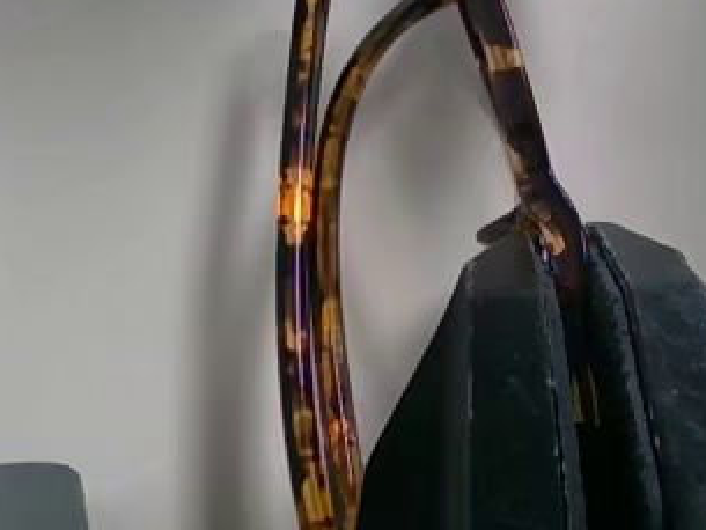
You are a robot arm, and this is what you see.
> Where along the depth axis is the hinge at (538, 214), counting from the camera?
9.3cm.
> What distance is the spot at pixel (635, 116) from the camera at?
13.3cm.
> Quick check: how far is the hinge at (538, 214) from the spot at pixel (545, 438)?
3.3cm.
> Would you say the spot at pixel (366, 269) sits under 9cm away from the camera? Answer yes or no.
No.
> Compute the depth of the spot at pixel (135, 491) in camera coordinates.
12.8cm.
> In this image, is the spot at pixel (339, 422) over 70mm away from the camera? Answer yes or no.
Yes.
